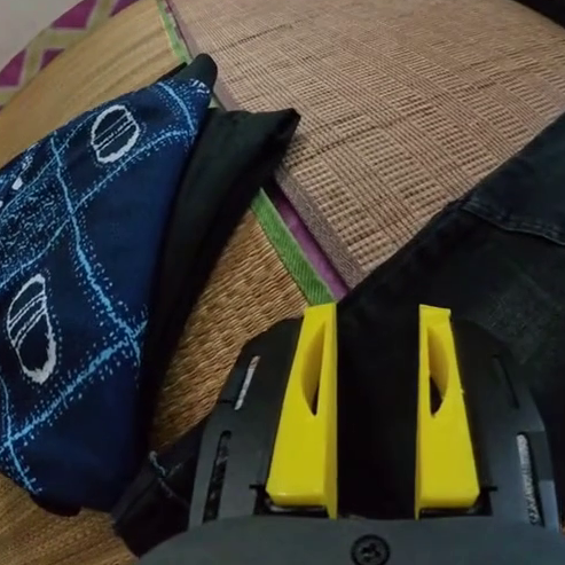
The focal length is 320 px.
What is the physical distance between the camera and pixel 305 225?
0.24m

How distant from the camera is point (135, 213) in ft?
0.69

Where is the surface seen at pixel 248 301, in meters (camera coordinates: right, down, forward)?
(-0.024, 0.013, 0.222)

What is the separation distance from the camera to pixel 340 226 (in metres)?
0.23

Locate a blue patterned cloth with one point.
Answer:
[46, 283]

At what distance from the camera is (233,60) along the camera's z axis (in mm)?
437

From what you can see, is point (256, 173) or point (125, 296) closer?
point (125, 296)

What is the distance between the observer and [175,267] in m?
0.22

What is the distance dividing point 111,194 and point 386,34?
41.9 cm

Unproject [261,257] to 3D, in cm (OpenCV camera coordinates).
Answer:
(-1.5, -1.8, 23.4)

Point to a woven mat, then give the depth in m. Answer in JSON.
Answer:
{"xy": [399, 54], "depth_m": 0.340}

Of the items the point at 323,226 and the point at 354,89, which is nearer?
the point at 323,226

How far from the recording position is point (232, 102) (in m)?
0.37

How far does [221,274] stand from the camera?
23.7cm

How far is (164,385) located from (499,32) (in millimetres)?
605

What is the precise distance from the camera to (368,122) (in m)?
0.28

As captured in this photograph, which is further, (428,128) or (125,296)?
(428,128)

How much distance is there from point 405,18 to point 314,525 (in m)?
0.60

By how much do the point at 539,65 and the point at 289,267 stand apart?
41.9 cm
